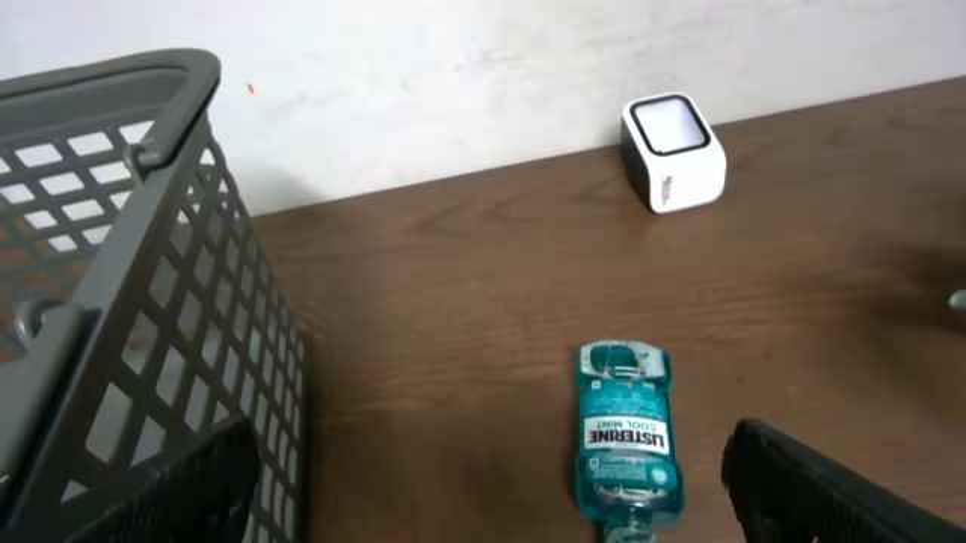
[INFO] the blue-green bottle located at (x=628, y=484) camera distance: 31.7 cm
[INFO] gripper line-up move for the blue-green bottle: right 9.3 cm, down 19.2 cm
